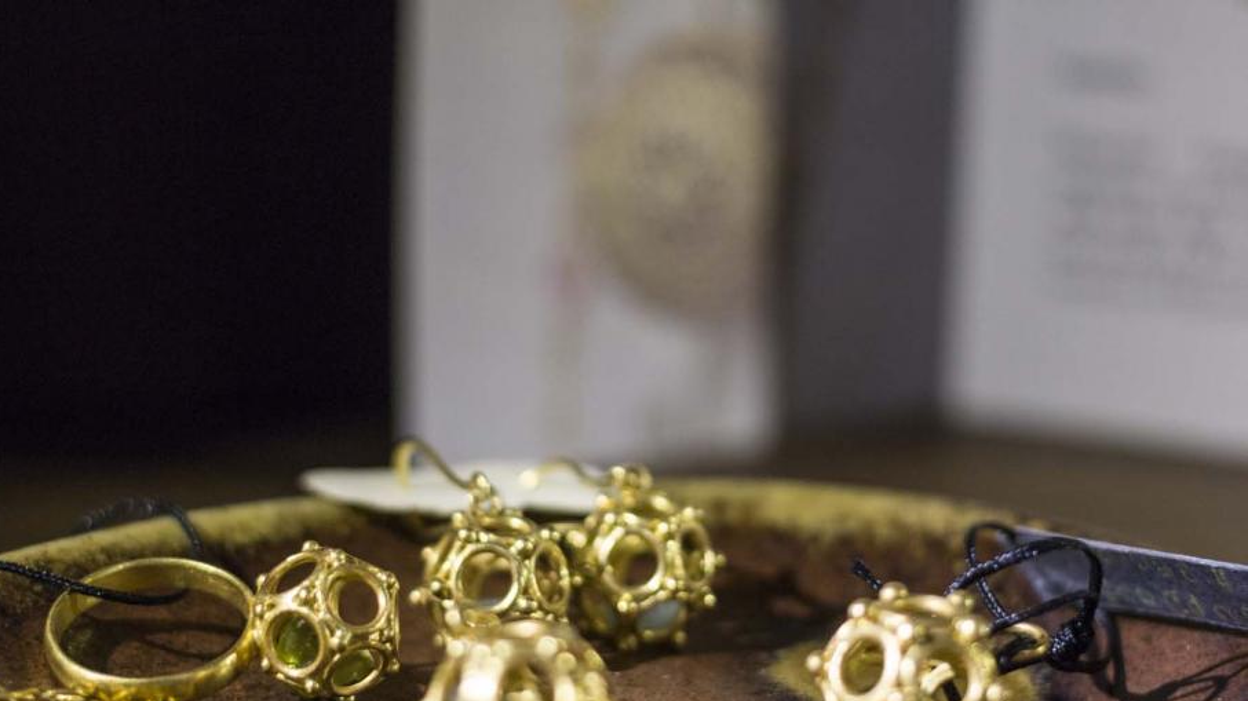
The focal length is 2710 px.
The picture puts the plain gold band ring at a depth of 11 inches.
From the black cord loop at pixel (1064, 635) to the plain gold band ring at pixel (163, 681) it is 4 inches.
The black cord loop at pixel (1064, 635) is at a depth of 11 inches.
The camera is separated from the black cord at pixel (36, 576) by 11 inches.
The range from the camera to the surface at (1171, 636) is 11 inches.
